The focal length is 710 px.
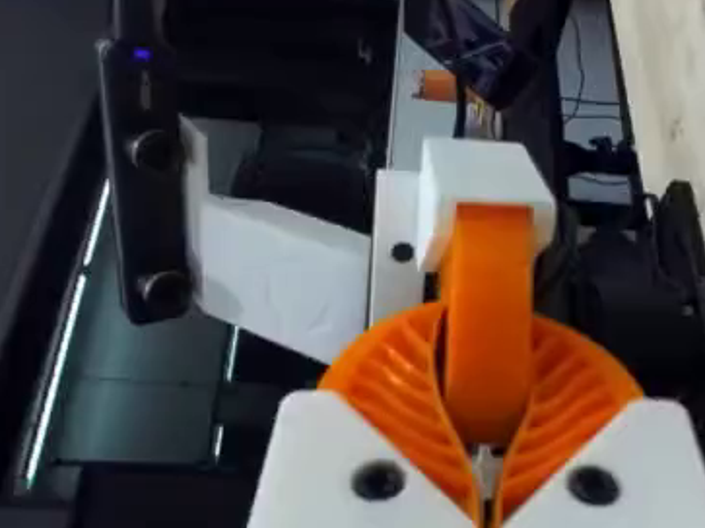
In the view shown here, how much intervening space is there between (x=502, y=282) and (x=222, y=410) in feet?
13.261

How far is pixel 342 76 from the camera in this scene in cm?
395.6

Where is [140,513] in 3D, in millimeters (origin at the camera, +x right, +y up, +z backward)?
(-438, -527, -1566)

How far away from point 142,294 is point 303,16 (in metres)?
4.083

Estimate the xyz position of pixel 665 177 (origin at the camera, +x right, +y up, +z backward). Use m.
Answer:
(0.222, 0.062, -0.482)

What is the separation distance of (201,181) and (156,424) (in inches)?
150.80

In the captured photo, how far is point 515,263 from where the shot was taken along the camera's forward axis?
140 millimetres

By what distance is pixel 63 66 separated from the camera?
125.57 inches

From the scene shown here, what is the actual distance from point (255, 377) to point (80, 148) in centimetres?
160.1

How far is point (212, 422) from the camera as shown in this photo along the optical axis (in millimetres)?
3947

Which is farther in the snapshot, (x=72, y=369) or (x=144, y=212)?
(x=72, y=369)

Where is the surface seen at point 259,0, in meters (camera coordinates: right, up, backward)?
(-0.508, 1.482, -4.179)

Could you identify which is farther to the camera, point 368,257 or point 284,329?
point 284,329

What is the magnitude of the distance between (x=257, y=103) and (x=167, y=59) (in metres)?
3.612

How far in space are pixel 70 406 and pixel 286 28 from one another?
2.322m

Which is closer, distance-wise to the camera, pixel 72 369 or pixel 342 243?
pixel 342 243

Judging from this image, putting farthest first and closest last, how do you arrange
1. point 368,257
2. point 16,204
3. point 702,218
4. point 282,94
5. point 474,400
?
1. point 282,94
2. point 16,204
3. point 702,218
4. point 368,257
5. point 474,400

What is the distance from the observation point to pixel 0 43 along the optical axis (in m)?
3.199

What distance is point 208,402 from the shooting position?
13.147ft

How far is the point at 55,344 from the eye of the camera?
113.38 inches

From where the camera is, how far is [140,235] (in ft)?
1.061

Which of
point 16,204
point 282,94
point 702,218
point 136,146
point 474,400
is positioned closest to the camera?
point 474,400

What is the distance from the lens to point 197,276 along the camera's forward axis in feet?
1.090
